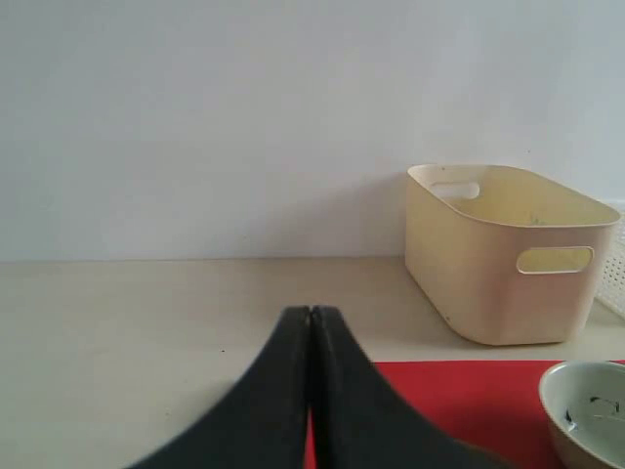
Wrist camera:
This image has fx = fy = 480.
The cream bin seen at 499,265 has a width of 24.4 centimeters.
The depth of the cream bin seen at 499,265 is 46.7 centimeters.
